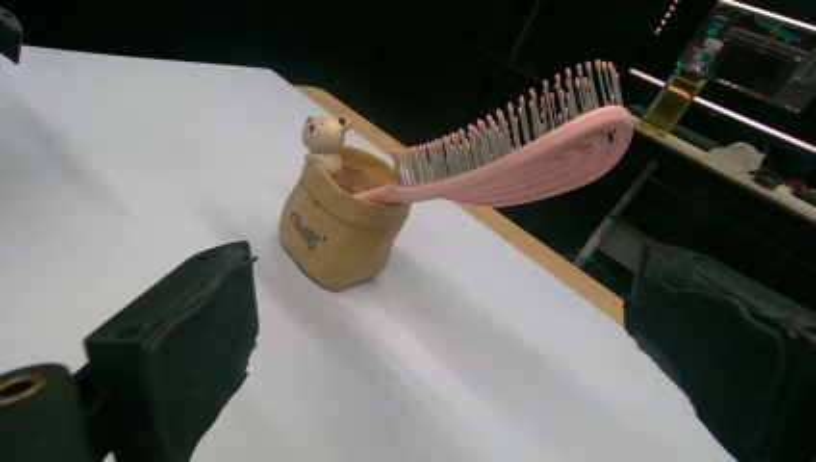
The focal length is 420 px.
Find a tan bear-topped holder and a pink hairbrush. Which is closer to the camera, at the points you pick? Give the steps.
Tan bear-topped holder: at (337, 228), depth ≈ 26.5 cm
Pink hairbrush: at (526, 156), depth ≈ 16.1 cm
Compare the depths: 16.1 < 26.5
Answer: pink hairbrush
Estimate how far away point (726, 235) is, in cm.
145.9
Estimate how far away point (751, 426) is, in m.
0.062
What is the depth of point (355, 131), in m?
0.596
